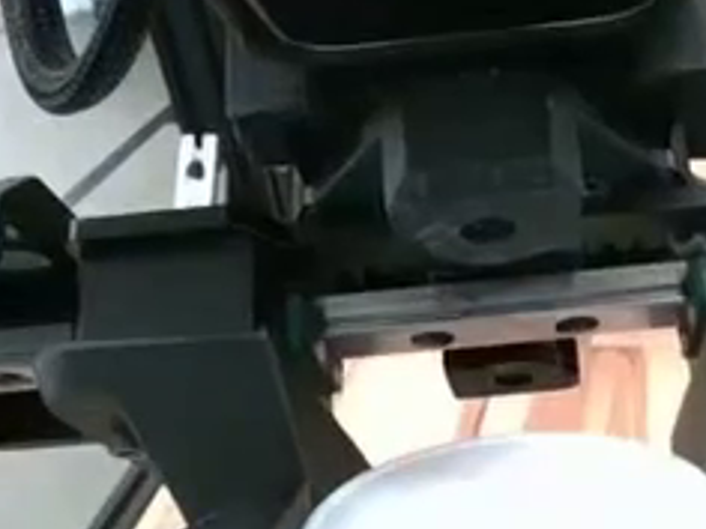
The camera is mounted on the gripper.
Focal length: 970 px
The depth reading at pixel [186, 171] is 531 mm.
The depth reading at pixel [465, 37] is 112 mm.
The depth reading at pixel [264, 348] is 112 mm.
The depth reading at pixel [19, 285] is 133 mm.
